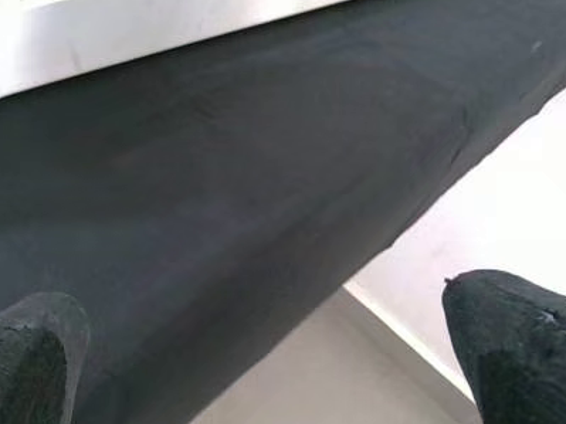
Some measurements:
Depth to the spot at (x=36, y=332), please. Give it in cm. It's about 7.8 cm away.
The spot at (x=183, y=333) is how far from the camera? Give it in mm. 186 mm or so.
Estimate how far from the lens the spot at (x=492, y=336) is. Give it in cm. The camera is 8.9 cm from the spot at (x=492, y=336).
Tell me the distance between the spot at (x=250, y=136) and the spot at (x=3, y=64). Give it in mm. Roughly 100 mm.
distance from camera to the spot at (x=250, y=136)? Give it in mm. The camera is 250 mm from the spot at (x=250, y=136).
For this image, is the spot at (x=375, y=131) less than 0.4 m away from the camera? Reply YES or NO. YES
